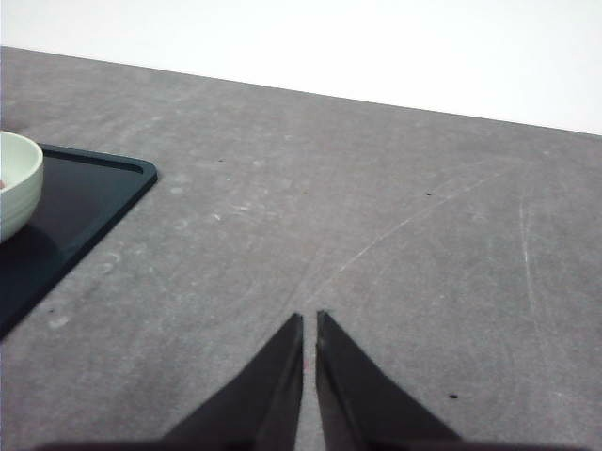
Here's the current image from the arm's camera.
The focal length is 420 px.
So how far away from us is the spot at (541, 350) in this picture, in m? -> 0.285 m
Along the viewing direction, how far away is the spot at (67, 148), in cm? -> 43.2 cm
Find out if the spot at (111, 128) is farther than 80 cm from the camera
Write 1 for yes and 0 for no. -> 0
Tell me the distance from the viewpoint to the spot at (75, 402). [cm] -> 21.9 cm
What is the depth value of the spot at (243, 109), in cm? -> 60.7 cm
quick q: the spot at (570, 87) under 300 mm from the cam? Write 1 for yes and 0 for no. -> 0
